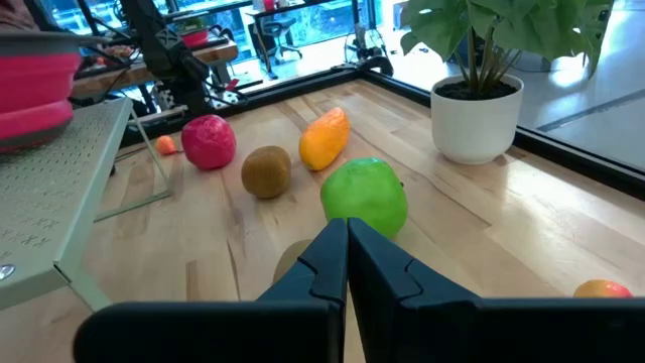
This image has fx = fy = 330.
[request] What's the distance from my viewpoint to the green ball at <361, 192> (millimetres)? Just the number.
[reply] 266
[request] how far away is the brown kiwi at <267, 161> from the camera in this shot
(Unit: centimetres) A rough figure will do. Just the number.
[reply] 38
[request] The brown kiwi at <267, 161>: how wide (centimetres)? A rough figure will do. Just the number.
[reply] 6
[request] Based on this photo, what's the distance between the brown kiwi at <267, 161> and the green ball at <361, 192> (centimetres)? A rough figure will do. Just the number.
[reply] 15
